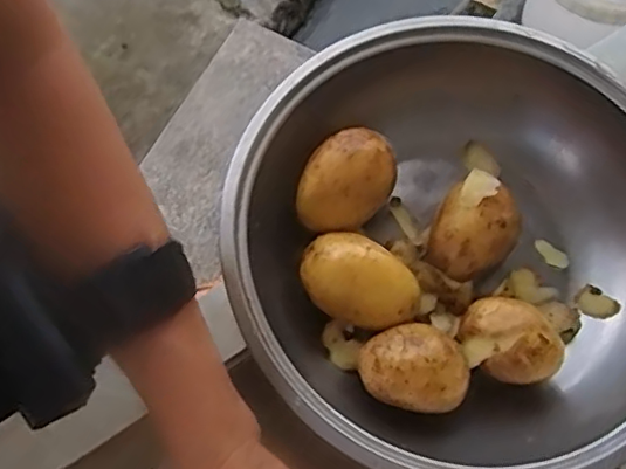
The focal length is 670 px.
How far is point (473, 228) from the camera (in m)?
0.40
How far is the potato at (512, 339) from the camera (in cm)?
39.2
